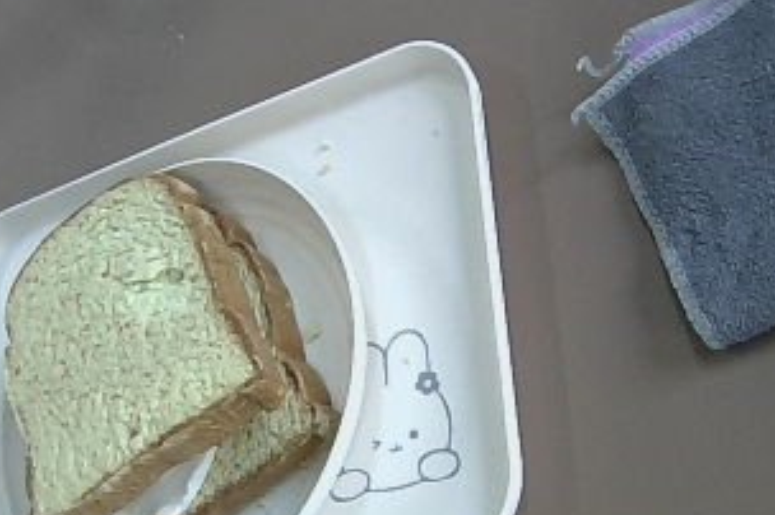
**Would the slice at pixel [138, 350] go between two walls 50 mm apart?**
no

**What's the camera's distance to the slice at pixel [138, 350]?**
473 mm, roughly.

